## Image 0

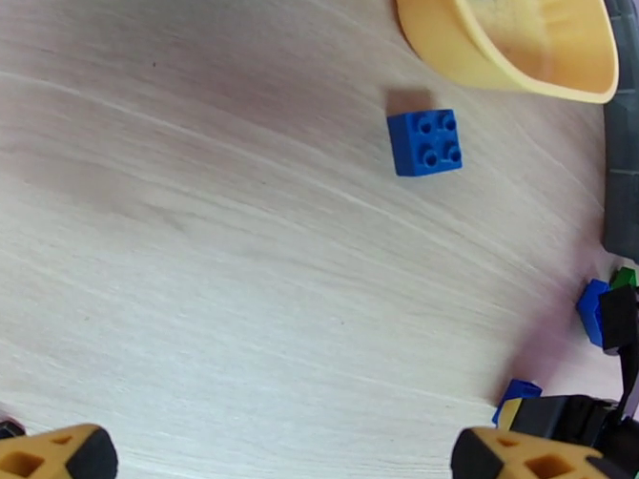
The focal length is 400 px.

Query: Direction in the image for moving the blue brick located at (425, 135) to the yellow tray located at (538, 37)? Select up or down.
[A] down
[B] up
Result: [B]
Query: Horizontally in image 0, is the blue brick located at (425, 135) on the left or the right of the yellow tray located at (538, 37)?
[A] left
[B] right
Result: [A]
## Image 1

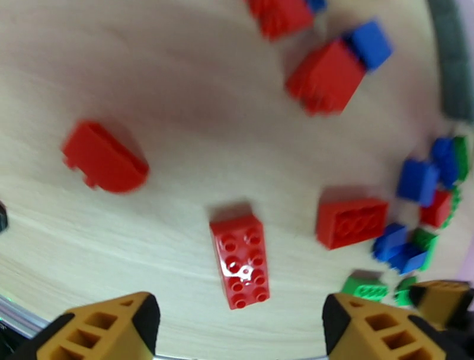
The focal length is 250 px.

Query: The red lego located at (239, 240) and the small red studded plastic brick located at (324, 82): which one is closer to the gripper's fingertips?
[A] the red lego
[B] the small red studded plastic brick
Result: [A]
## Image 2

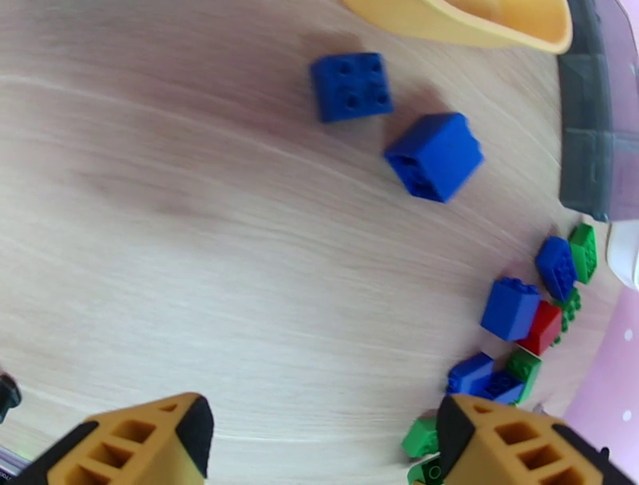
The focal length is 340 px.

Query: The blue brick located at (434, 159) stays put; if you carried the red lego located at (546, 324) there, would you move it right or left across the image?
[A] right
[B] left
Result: [B]
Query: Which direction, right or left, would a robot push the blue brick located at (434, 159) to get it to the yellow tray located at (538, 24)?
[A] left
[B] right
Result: [B]
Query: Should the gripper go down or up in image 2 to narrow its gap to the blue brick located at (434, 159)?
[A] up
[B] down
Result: [A]
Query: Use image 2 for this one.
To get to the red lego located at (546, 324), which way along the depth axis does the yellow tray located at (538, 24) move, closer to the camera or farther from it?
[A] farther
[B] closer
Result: [A]
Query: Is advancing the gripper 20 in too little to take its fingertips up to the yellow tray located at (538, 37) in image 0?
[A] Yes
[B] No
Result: [B]
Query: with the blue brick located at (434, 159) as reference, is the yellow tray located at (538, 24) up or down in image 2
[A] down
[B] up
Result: [B]
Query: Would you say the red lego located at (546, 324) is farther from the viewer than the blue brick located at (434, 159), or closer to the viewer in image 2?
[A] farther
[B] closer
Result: [A]
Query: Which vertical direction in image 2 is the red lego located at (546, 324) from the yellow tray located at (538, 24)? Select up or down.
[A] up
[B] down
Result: [B]
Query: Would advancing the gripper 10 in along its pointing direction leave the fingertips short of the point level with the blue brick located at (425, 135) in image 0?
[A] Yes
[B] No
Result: [B]
